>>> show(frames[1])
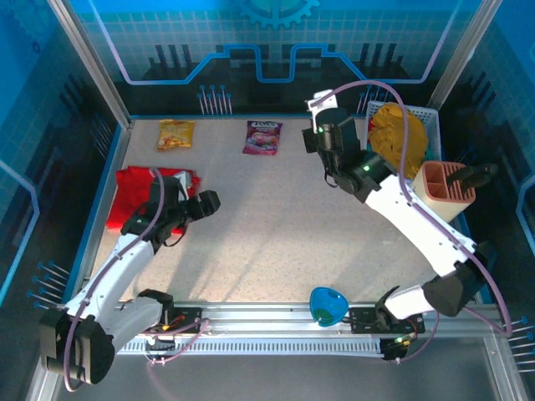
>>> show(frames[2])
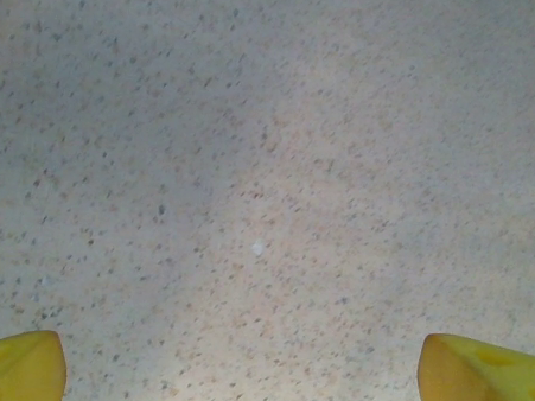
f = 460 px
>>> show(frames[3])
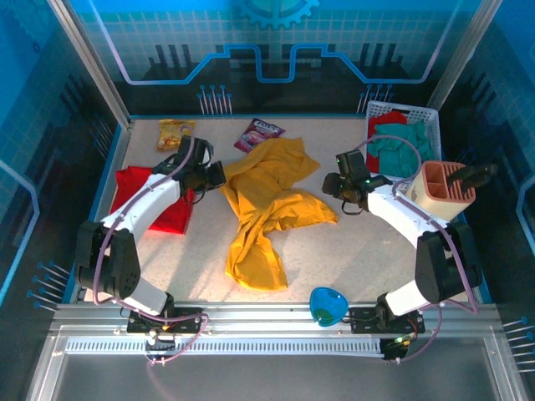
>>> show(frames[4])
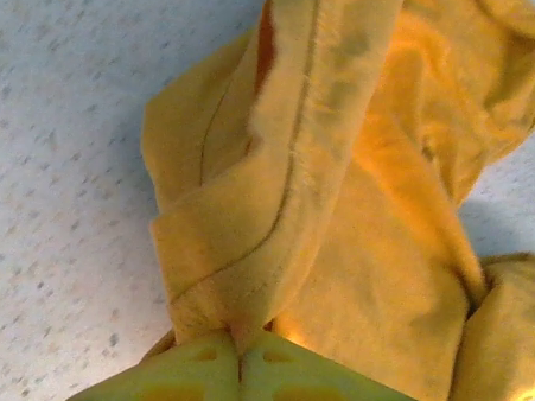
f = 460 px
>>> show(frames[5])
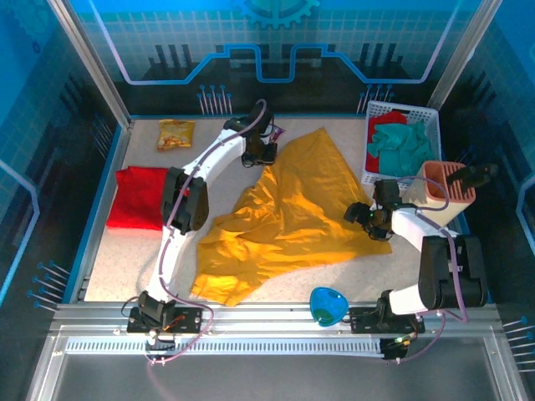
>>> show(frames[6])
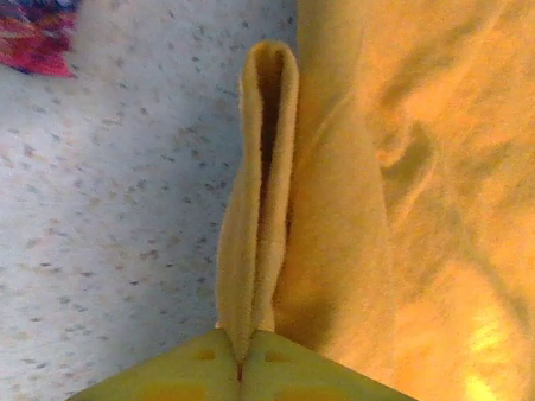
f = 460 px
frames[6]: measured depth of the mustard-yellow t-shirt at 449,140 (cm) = 18.3
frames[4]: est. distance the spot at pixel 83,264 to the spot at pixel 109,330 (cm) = 3.3
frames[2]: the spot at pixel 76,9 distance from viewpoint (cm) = 23.7
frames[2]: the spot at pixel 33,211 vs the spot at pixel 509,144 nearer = spot at pixel 33,211
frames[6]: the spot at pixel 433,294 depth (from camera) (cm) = 18.3
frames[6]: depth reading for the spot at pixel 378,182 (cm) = 15.8
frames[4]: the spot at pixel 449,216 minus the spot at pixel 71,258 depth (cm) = 6.3
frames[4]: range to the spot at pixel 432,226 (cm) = 26.4
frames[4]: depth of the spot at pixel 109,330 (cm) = 20.7
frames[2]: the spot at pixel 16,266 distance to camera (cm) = 20.2
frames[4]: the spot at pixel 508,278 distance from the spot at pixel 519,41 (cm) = 16.4
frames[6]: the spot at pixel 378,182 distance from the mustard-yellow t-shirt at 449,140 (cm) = 4.5
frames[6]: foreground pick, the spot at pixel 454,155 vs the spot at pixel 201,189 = spot at pixel 201,189
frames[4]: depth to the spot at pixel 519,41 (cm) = 32.3
